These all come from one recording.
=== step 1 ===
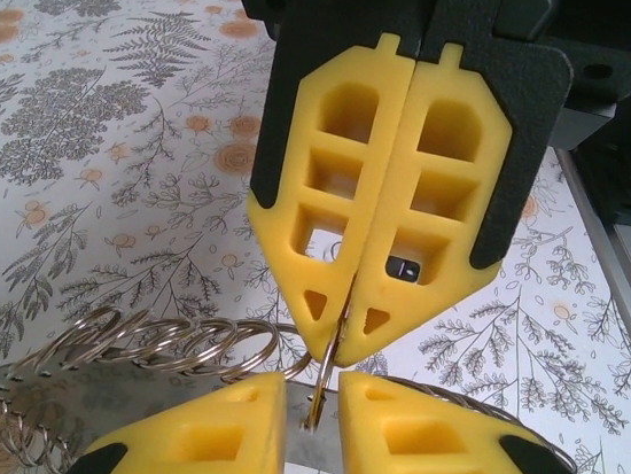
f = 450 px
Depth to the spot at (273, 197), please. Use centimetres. 9.0 centimeters
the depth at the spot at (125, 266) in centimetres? 26.2 centimeters
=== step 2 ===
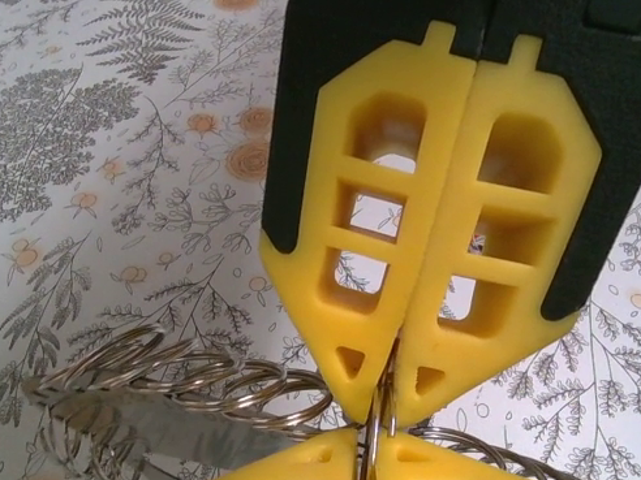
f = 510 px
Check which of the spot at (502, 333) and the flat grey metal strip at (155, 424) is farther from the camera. the flat grey metal strip at (155, 424)
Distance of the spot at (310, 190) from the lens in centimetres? 7.8 centimeters
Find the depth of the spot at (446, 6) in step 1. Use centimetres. 7.7 centimeters
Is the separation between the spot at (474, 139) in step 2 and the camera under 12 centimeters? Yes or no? yes
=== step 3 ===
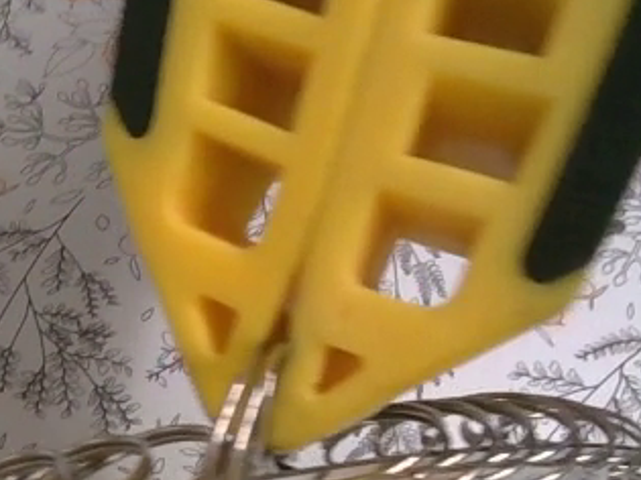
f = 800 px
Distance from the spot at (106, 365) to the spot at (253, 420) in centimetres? 16.0 centimeters
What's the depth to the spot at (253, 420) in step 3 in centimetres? 8.4 centimeters
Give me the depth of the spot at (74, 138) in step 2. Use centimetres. 35.3 centimeters
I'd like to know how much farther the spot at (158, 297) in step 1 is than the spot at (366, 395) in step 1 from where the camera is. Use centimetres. 17.1 centimeters
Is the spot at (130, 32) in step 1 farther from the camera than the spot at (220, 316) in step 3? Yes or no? yes
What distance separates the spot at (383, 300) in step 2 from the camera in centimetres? 8.1 centimeters
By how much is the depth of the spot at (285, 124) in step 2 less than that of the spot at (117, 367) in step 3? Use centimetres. 15.6 centimeters
